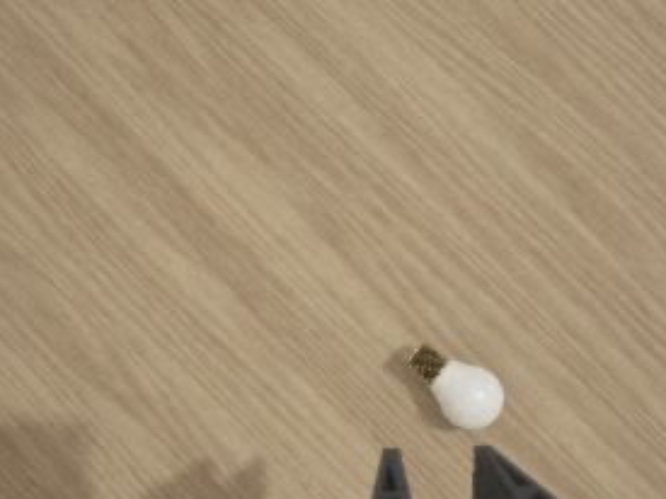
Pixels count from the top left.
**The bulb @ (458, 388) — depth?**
22.4 centimeters or so.

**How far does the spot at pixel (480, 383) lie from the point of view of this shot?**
Estimated at 22.3 centimeters.

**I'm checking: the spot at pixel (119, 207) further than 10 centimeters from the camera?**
Yes.

